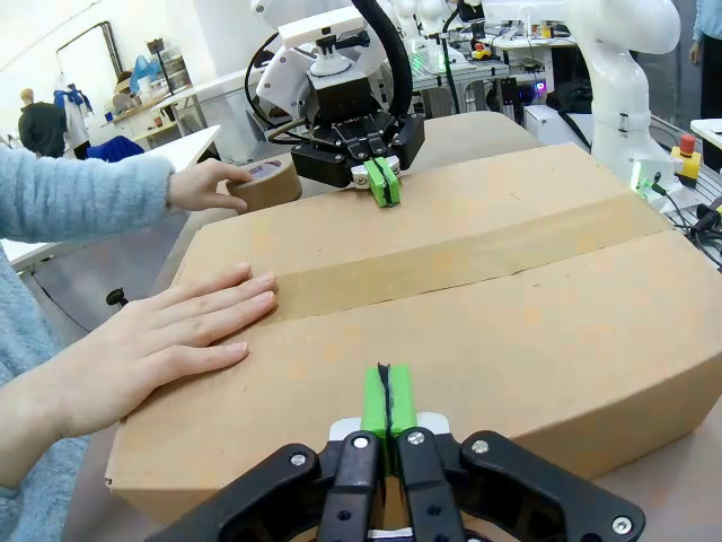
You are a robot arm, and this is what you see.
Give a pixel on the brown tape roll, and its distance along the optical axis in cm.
x=265, y=180, 56 cm
